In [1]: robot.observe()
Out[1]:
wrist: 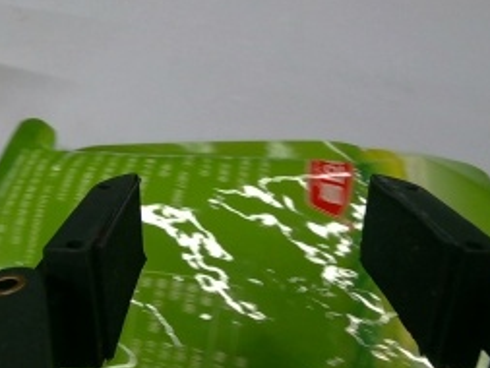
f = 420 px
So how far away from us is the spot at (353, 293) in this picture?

140 mm.

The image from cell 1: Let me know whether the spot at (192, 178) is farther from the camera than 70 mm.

Yes.

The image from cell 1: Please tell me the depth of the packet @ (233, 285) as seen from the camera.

143 mm.

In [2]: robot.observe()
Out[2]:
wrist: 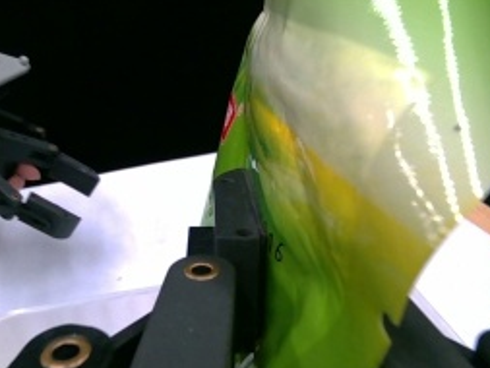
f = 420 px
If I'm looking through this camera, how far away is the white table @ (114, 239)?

391 mm.

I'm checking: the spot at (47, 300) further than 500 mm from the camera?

No.

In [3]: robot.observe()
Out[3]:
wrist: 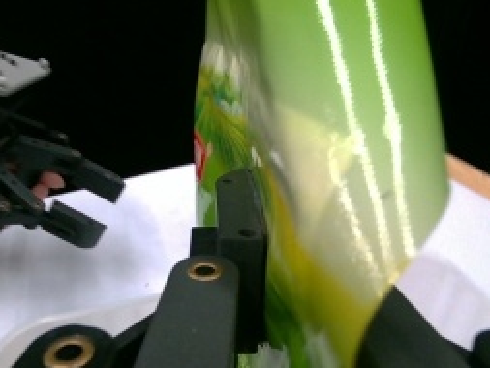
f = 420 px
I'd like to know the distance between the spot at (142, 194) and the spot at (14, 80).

218 mm.

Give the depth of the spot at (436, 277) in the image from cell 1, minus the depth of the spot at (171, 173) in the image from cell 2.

-420 mm.

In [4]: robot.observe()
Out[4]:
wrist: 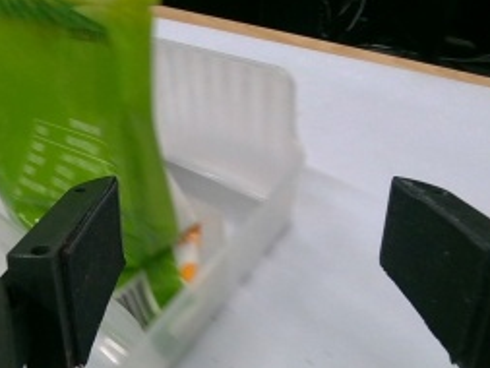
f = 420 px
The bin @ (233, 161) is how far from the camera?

286 mm.

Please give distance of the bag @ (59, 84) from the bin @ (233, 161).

147 mm.

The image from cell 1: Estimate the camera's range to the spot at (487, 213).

191 mm.

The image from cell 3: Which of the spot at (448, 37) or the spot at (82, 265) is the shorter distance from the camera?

The spot at (82, 265).

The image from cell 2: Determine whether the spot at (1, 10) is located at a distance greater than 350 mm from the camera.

Yes.

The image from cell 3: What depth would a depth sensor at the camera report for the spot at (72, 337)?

60 mm.

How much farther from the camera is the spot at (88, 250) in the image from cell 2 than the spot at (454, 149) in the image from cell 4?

54 mm.

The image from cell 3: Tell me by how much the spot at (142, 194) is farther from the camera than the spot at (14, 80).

202 mm.

